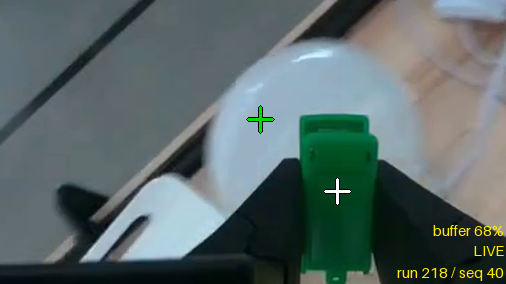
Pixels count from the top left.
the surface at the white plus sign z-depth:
9.1 cm
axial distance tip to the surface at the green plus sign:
7.4 cm
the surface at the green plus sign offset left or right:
2.8 cm to the left
